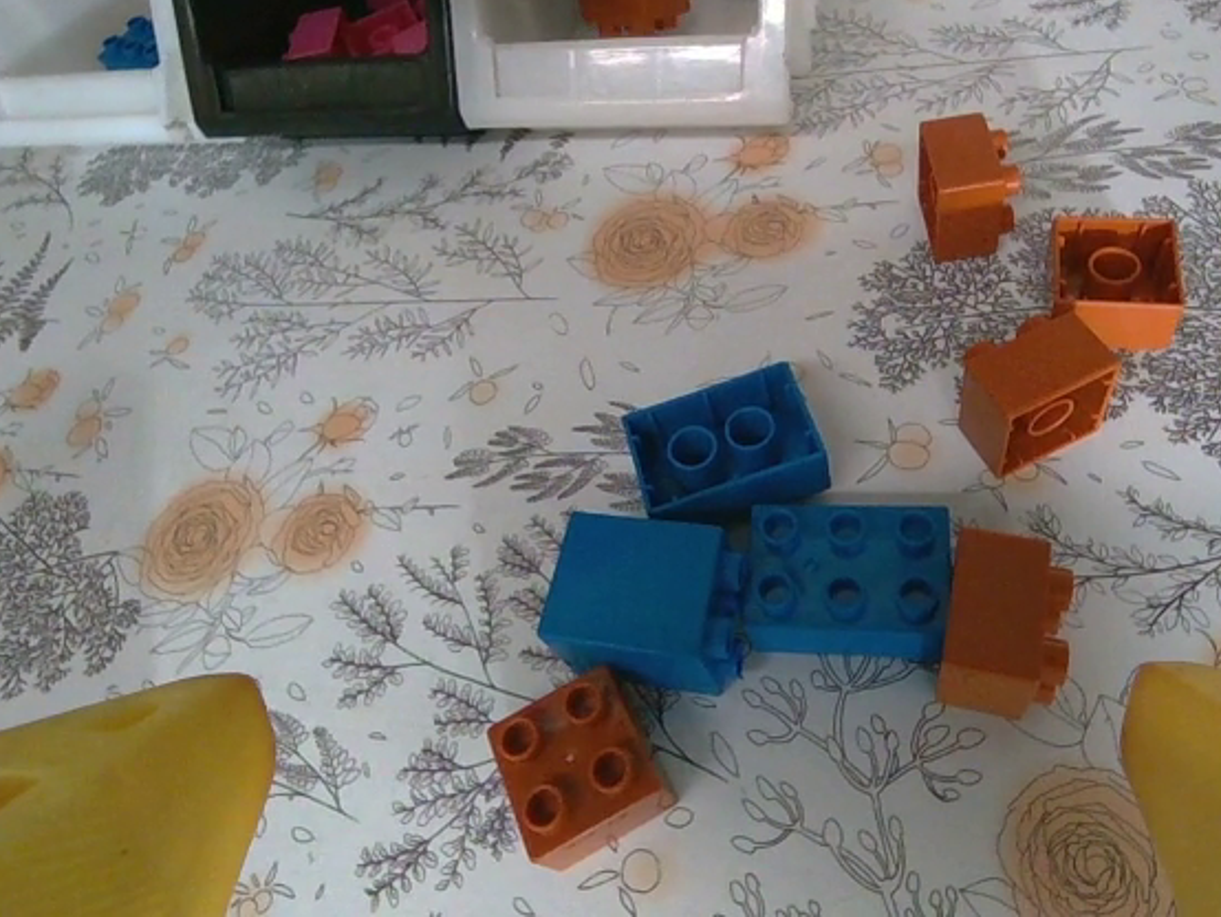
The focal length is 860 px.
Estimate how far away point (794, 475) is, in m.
0.22
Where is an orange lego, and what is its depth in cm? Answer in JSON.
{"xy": [1036, 393], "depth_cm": 20.4}
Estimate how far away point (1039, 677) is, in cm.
17.0
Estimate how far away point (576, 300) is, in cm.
29.4
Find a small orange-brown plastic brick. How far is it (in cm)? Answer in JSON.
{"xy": [585, 783], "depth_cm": 18.6}
